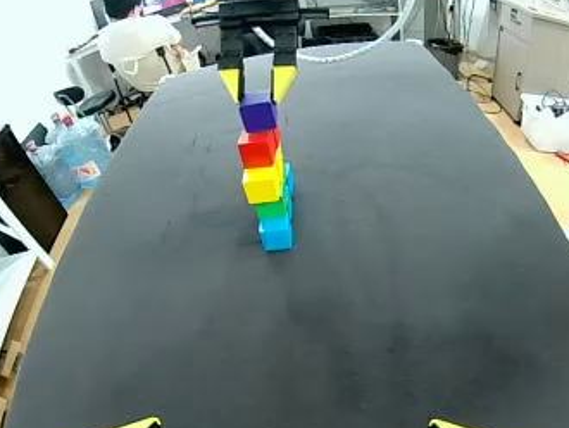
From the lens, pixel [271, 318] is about 34.0cm away.
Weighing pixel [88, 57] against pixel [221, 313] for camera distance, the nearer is pixel [221, 313].
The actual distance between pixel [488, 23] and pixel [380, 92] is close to 212.7cm.
